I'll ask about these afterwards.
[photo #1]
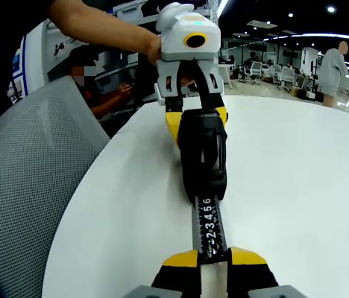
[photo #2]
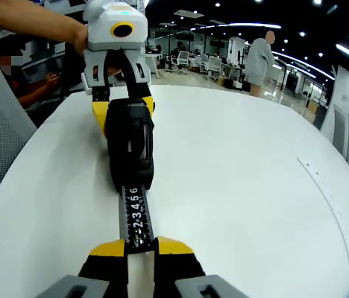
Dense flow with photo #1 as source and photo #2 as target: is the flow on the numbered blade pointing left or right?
Left.
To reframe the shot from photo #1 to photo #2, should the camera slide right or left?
Right.
